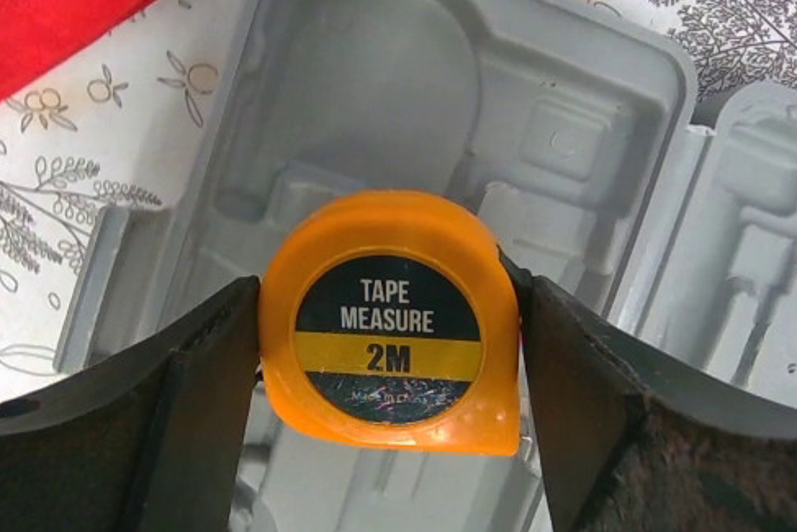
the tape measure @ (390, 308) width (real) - 2.1 in
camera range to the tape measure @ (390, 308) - 5.2 in
